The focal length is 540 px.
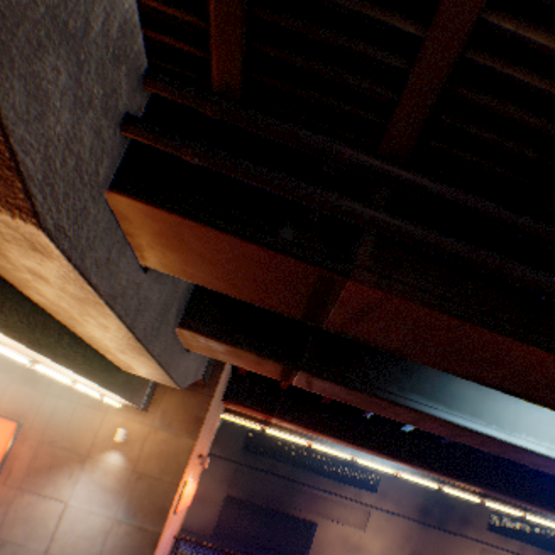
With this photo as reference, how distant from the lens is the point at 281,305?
7215mm

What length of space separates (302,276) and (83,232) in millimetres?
2174

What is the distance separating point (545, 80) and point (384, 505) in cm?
4090

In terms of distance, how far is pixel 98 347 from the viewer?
10.9 m

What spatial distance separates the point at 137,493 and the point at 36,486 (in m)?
2.99

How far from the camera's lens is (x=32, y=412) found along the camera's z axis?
1748 centimetres

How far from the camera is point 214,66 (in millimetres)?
5586

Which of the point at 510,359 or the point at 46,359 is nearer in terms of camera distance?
the point at 510,359

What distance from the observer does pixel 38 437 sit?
17217 mm

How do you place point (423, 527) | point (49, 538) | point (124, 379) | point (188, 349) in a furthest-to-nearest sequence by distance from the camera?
point (423, 527), point (49, 538), point (124, 379), point (188, 349)

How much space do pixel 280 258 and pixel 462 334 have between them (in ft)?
7.18

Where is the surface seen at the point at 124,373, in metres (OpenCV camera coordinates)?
(-3.70, 2.46, 13.63)

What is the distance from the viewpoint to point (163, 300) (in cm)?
907

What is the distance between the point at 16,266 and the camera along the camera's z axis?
6382 millimetres

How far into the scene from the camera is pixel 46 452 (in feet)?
56.0

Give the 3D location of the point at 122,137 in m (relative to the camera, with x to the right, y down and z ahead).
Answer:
(-1.43, -1.26, 5.69)

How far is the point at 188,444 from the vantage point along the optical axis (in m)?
17.3

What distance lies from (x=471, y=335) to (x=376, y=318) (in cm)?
114

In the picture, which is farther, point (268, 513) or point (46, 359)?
point (268, 513)

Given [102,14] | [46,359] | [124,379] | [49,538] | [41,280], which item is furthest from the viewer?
[49,538]

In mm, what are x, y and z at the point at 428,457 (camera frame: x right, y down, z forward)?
(6260, 7467, 20866)

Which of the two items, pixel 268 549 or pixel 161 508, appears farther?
pixel 268 549

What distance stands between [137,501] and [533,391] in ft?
45.1
